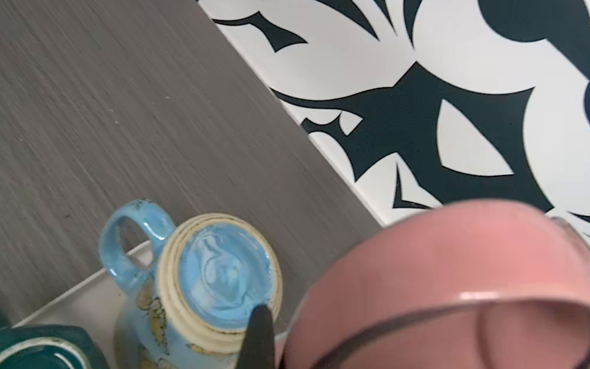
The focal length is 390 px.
**Question:** Pick the farther one: the point at (200, 60) or the point at (208, 260).
1) the point at (208, 260) 2) the point at (200, 60)
**Answer:** 2)

**Question:** Pick the farther one: the point at (111, 252) or the point at (217, 27).
1) the point at (217, 27) 2) the point at (111, 252)
**Answer:** 1)

**Question:** Pick the farther one: the point at (23, 212) or the point at (327, 218).
1) the point at (23, 212) 2) the point at (327, 218)
**Answer:** 2)

**Question:** how far apart the point at (200, 60) and the point at (327, 218)
1) 264 mm 2) 507 mm 3) 138 mm
**Answer:** 1)

**Question:** Can you tell how far the point at (532, 112) is from the camera?
1) 1639 mm 2) 842 mm 3) 432 mm
**Answer:** 3)

**Question:** Can you estimate how far the point at (217, 27) is from the point at (532, 112)?
1) 450 mm 2) 216 mm 3) 104 mm 4) 937 mm
**Answer:** 1)

